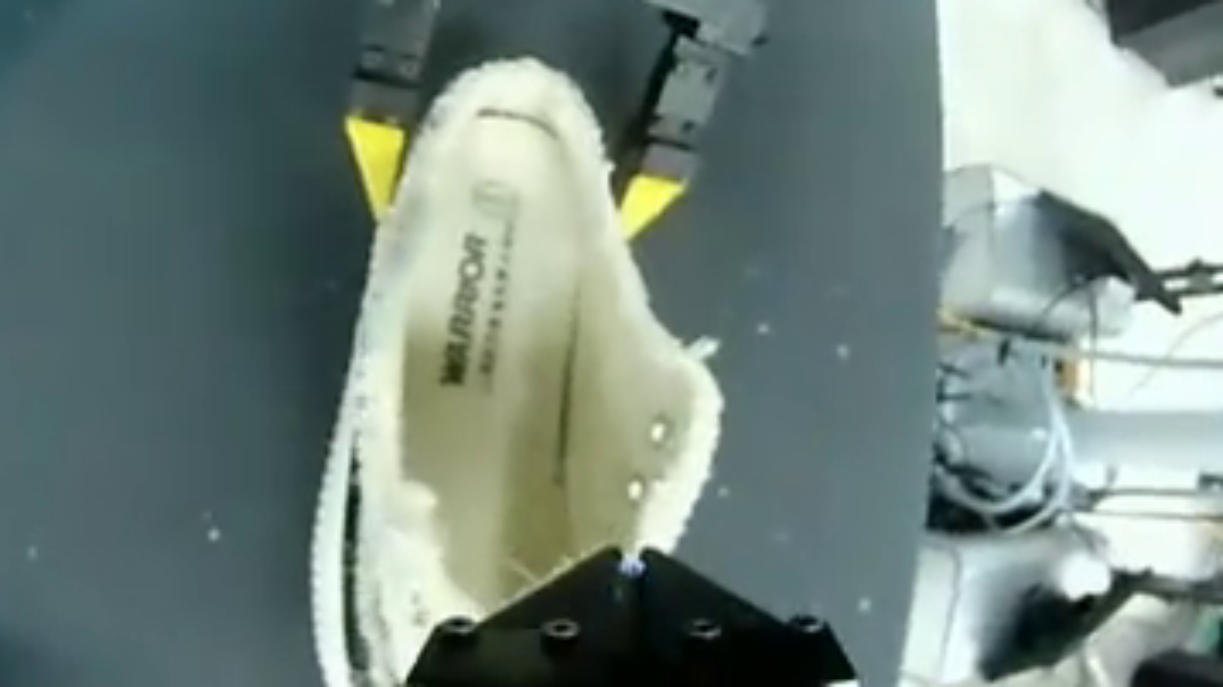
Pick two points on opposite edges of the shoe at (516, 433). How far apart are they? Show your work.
Real span ≈ 10.0 cm
Endpoints: (345, 396), (705, 475)
Apparent span = √((705 - 345)² + (475 - 396)²) = 369 px
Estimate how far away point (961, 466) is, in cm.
105.9
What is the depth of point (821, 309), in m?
0.328
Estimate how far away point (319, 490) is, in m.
0.237
